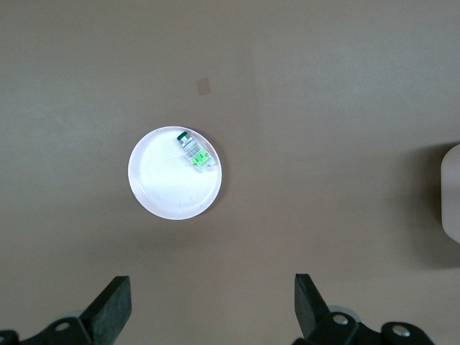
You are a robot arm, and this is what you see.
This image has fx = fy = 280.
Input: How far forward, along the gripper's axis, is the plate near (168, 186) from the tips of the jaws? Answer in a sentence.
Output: Along where the gripper points, the separation between its tips and the plate near (168, 186) is 15.8 in.
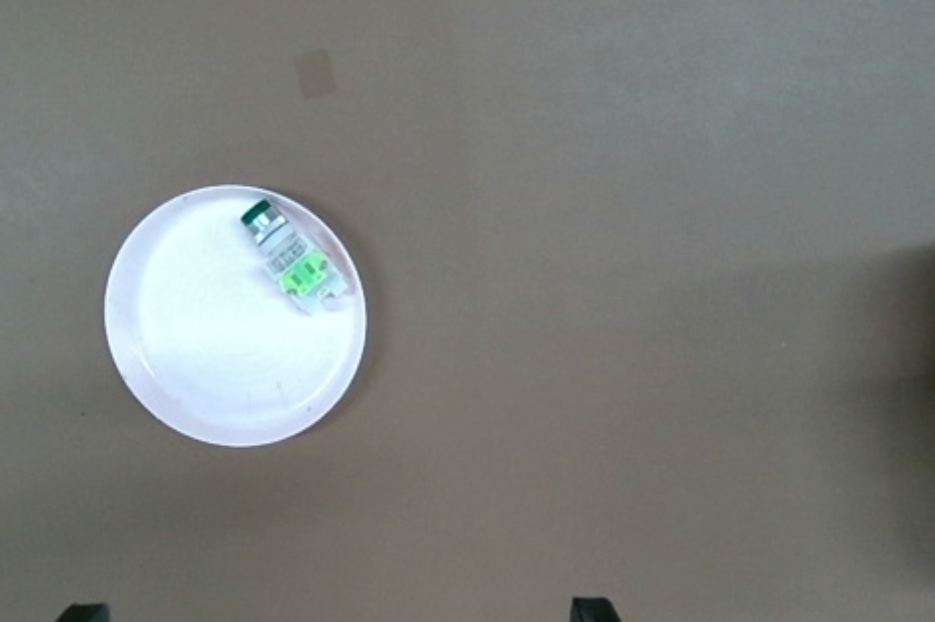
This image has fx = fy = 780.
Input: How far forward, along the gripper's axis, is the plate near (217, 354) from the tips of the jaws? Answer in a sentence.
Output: Along where the gripper points, the separation between its tips and the plate near (217, 354) is 15.8 in.
